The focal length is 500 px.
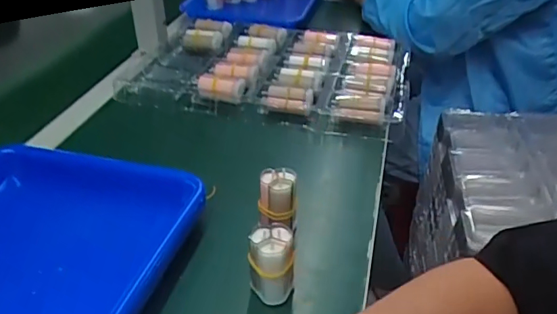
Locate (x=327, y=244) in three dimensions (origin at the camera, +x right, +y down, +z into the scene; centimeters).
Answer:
(4.9, 8.8, 50.0)

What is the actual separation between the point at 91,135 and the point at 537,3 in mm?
762

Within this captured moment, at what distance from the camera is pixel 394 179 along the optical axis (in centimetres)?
107.3

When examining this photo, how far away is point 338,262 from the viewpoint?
1.614ft

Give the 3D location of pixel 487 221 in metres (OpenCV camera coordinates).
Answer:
(0.228, 0.071, 0.545)

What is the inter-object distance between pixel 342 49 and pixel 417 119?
0.266 m

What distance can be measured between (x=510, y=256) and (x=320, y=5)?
1.004 meters

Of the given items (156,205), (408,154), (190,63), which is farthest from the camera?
(408,154)

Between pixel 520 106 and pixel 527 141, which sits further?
pixel 520 106

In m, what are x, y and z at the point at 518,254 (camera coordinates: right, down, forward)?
(0.142, 0.057, 0.295)

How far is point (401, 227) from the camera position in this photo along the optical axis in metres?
1.146

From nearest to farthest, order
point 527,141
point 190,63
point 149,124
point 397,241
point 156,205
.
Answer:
point 156,205 < point 527,141 < point 149,124 < point 190,63 < point 397,241

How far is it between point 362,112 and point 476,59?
0.354 metres

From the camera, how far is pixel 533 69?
2.962 ft

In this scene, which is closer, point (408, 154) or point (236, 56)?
point (236, 56)

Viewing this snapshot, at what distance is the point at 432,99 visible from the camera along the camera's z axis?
3.471ft

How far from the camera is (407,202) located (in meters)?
1.111

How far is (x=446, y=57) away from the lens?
88.9cm

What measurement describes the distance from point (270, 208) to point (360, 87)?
29.8 cm

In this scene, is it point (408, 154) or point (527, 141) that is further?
point (408, 154)

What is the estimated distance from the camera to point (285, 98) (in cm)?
68.3

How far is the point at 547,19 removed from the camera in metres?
0.861

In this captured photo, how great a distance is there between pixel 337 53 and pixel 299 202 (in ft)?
1.267
